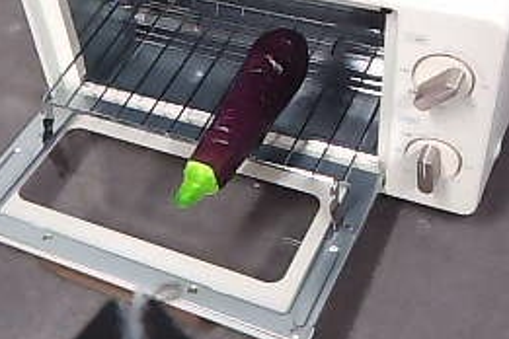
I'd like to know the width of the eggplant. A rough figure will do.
~37 mm
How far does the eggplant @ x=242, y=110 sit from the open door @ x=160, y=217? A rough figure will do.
~132 mm
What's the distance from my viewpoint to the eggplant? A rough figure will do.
~615 mm
